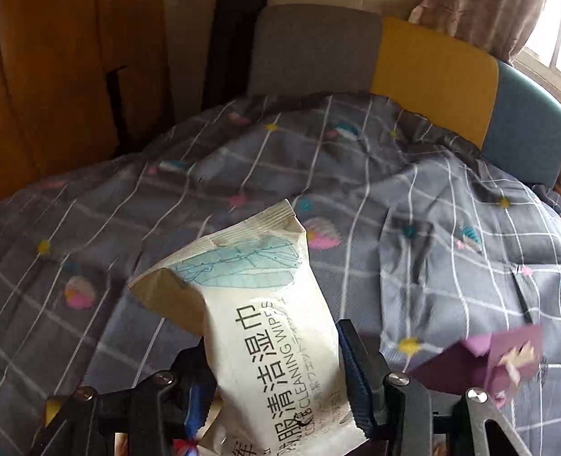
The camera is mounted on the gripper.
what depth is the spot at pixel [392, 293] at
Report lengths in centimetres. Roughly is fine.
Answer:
roughly 35 cm
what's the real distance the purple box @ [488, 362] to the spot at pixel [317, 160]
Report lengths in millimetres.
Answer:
roughly 442 mm
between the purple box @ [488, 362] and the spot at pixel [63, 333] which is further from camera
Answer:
the spot at pixel [63, 333]
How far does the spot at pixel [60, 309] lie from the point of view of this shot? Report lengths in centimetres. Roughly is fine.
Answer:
roughly 29 cm
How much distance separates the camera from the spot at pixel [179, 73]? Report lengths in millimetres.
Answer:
roughly 1080 mm
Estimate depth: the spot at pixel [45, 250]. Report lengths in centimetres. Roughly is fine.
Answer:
roughly 36 cm
